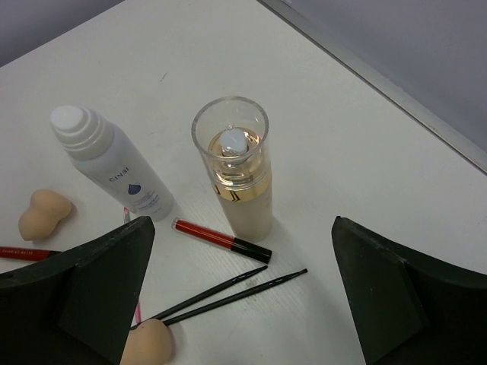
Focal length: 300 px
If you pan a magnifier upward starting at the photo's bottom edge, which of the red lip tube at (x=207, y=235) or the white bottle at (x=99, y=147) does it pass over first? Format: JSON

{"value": "the red lip tube"}

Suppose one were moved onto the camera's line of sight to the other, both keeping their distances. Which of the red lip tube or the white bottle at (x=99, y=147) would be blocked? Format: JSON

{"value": "the red lip tube"}

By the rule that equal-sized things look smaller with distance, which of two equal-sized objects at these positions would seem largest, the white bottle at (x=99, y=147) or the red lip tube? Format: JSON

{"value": "the white bottle"}

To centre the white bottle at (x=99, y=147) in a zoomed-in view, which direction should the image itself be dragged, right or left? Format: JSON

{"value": "right"}

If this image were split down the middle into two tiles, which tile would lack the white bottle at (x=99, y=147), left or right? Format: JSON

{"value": "right"}

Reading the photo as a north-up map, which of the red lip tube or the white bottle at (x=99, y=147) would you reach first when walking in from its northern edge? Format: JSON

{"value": "the white bottle"}

